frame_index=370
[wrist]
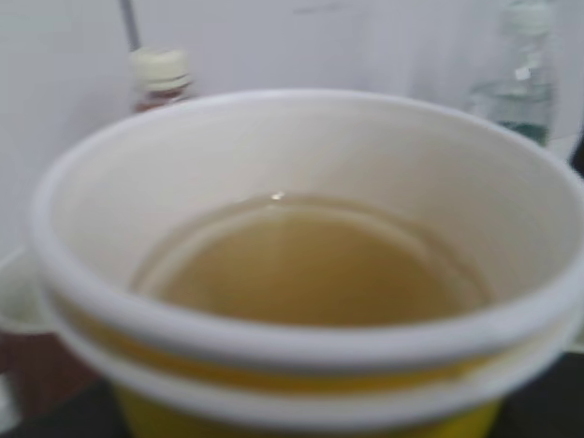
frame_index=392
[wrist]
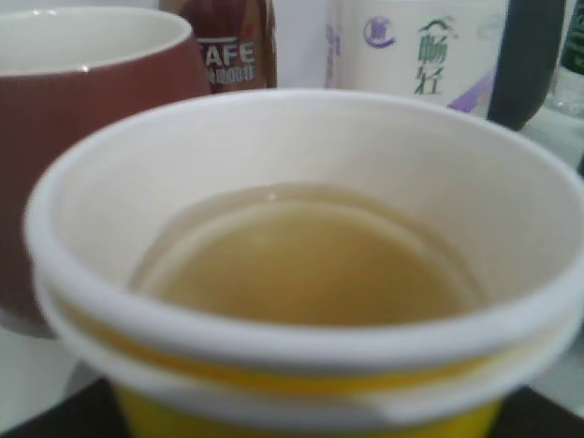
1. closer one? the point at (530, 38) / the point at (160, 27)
It's the point at (160, 27).
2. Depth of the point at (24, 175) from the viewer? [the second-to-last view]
Depth: 32.8 cm.
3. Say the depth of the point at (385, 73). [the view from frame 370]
That's 45.3 cm.
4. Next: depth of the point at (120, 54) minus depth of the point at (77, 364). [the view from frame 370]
Close to 14.0 cm.
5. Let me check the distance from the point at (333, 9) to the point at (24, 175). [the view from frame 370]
27.8 cm
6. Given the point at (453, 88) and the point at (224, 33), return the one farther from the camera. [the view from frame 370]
Probably the point at (453, 88).
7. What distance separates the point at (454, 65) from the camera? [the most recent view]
The camera is 14.8 cm from the point at (454, 65).
